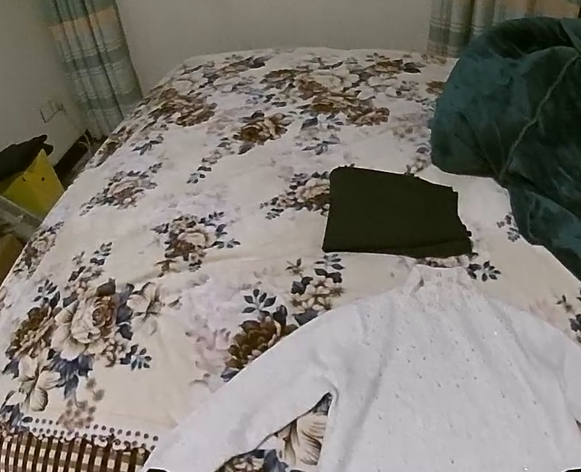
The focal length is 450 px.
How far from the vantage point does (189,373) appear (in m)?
0.724

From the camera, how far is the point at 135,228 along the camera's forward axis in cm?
101.4

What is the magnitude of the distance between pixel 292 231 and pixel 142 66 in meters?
1.571

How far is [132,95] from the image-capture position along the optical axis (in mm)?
2023

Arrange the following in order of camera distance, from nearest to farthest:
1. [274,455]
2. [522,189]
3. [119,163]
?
[274,455] → [522,189] → [119,163]

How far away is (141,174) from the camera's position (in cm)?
117.6

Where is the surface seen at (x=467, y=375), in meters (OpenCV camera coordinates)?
(0.281, 0.217, 0.649)

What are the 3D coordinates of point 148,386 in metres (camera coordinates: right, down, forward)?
(-0.250, 0.243, 0.717)

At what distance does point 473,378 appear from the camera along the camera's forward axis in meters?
0.643

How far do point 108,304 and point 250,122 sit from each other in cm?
67.1

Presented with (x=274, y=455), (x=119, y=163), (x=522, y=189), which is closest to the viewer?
(x=274, y=455)

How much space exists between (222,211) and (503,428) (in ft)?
2.380

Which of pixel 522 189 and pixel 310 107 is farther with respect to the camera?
pixel 310 107

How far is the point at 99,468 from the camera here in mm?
615

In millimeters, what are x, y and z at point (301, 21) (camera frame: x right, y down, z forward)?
(13, -915, 1756)

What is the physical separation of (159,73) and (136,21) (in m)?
0.302

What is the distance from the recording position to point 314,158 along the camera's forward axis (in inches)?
43.91

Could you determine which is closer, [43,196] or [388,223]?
[388,223]

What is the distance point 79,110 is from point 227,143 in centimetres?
138.7

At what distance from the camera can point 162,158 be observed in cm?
121.6

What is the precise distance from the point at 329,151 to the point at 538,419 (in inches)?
31.23

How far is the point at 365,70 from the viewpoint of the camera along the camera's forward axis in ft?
4.819

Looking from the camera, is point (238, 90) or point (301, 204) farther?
point (238, 90)
